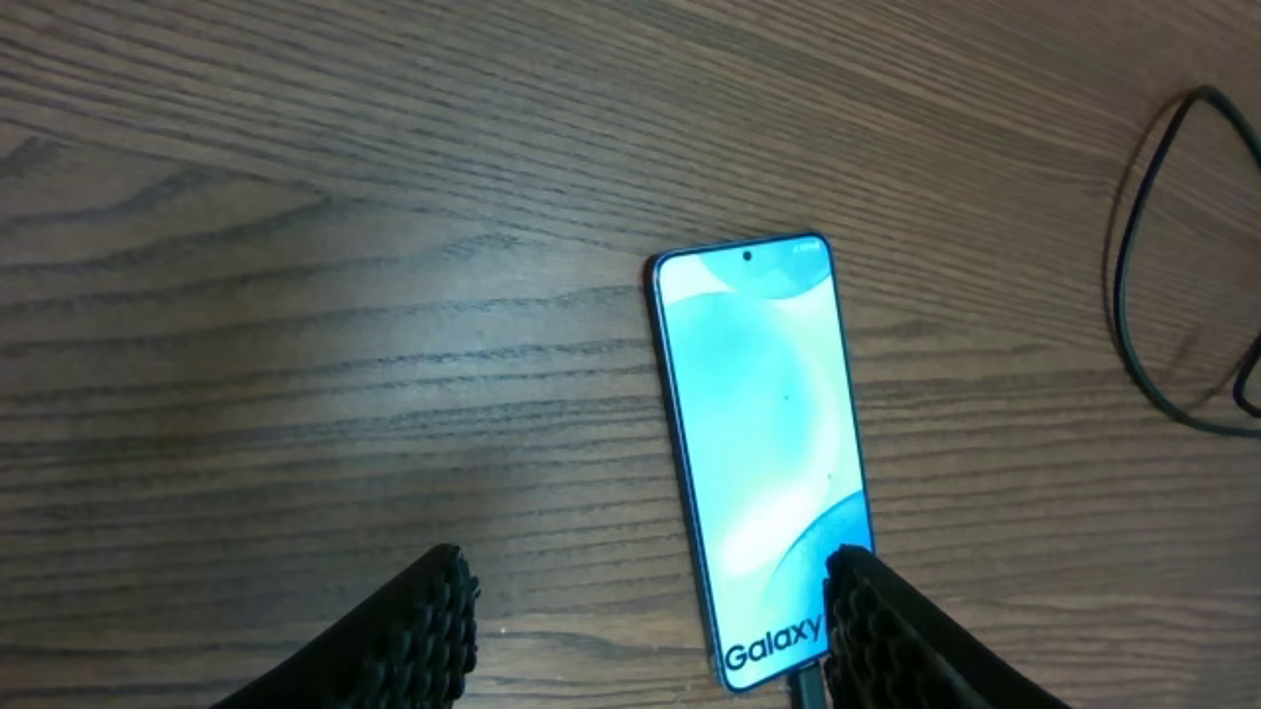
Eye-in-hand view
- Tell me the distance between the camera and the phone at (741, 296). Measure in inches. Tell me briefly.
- Depth: 9.0 inches.
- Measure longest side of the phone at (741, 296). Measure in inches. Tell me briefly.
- Roughly 6.3 inches at its longest.
